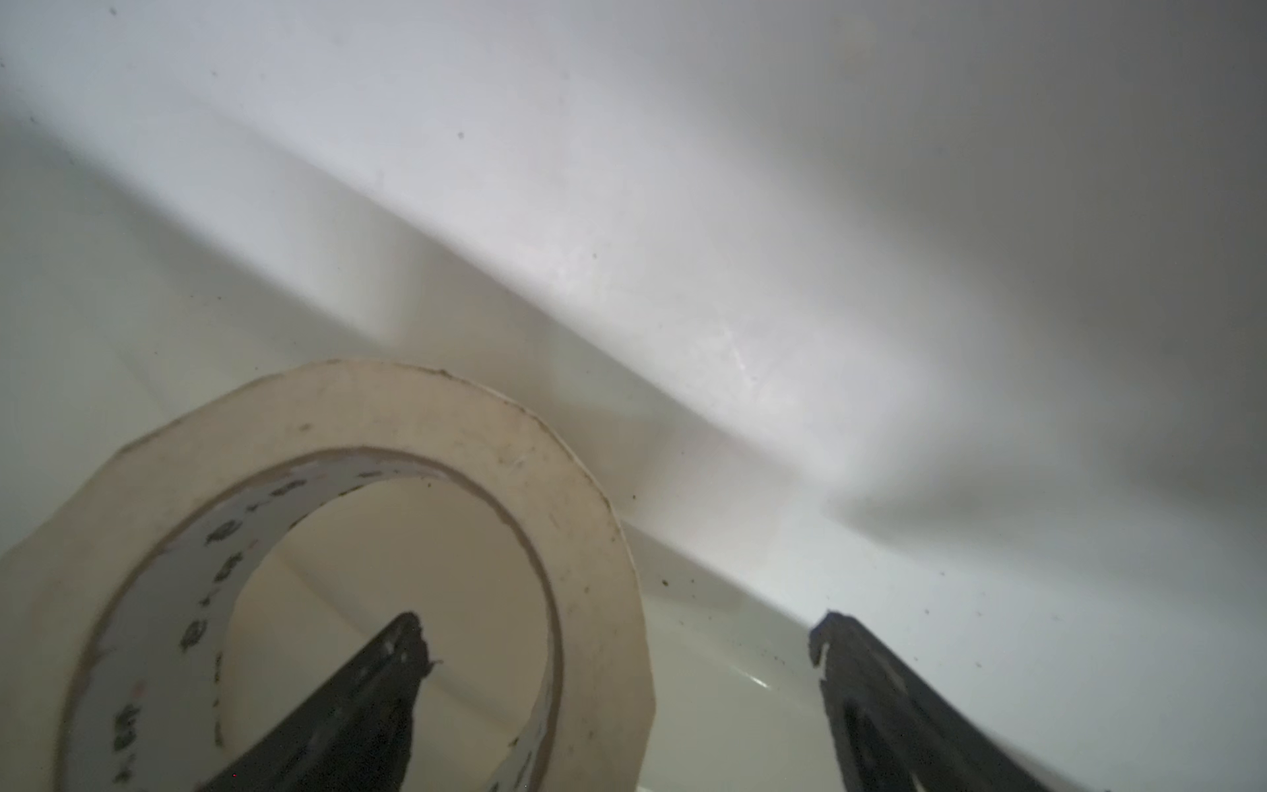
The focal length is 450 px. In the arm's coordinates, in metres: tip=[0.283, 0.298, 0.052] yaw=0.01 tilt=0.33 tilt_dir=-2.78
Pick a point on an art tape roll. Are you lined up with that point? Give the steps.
Art tape roll: pixel (121, 584)
Spot straight below the gripper: (629, 647)
Gap right in the picture ~ -0.079 m
Gap up in the picture ~ 0.030 m
Picture right, in the arm's axes = (cos(yaw), sin(yaw)) = (cos(0.01), sin(0.01)) = (1.000, 0.010)
Picture up, in the arm's axes = (-sin(yaw), cos(yaw)) = (-0.010, 1.000)
Move = gap right * picture right + gap up * picture up = -0.079 * (1.000, 0.010) + 0.030 * (-0.010, 1.000) = (-0.079, 0.029) m
Target = tip + move = (0.283, 0.298) + (-0.079, 0.029) = (0.204, 0.327) m
Distance to move = sqrt((-0.079)**2 + 0.029**2) = 0.084 m
Lined up (within 0.02 m)? 0.084 >= 0.02, so no
